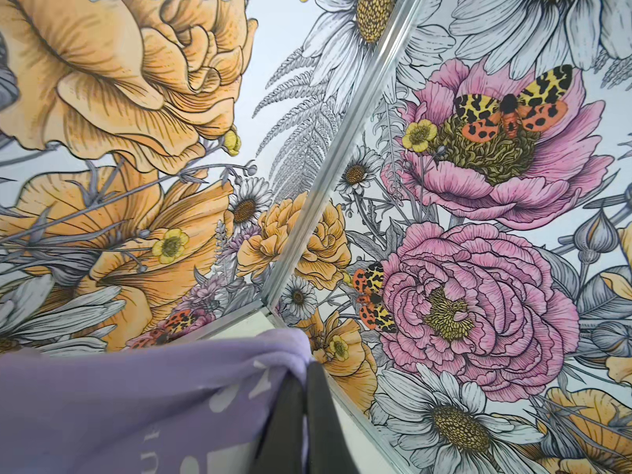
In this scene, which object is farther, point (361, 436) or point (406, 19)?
point (361, 436)

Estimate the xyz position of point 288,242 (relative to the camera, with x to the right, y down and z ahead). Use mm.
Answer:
(-78, 13, 717)

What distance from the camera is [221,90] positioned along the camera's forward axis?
0.34 m

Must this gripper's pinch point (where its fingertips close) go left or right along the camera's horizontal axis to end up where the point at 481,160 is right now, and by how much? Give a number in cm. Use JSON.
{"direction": "right", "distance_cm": 29.9}

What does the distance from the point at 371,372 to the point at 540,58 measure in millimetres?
661

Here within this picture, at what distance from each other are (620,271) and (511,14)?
40.7cm

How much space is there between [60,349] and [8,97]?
33.3cm

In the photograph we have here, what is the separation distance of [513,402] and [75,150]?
75.9 cm

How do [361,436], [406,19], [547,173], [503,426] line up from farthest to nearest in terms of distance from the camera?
[361,436], [503,426], [406,19], [547,173]

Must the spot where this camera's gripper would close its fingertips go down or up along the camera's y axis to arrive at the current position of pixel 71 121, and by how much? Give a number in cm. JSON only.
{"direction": "up", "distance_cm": 15.2}

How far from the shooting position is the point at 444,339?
1.860ft

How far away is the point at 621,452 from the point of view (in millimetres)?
449

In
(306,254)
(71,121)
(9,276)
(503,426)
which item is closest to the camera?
(71,121)

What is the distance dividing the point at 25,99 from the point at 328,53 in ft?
1.29

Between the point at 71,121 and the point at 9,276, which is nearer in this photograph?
the point at 71,121

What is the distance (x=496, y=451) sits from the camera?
546mm

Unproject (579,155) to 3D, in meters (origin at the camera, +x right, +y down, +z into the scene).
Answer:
(0.400, -0.116, 0.417)

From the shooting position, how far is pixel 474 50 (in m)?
0.46

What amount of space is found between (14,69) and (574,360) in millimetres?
781

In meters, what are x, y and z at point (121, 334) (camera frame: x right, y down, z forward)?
(-0.337, 0.157, 0.453)

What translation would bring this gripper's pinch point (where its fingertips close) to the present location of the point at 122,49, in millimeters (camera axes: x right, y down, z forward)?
(-181, -216, 146)

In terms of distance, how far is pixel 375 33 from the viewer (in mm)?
494

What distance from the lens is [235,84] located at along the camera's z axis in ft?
1.14

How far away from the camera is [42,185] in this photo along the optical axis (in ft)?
0.83

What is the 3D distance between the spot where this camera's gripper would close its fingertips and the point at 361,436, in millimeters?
624

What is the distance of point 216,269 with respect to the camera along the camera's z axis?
550 millimetres

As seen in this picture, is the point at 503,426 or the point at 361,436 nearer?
the point at 503,426
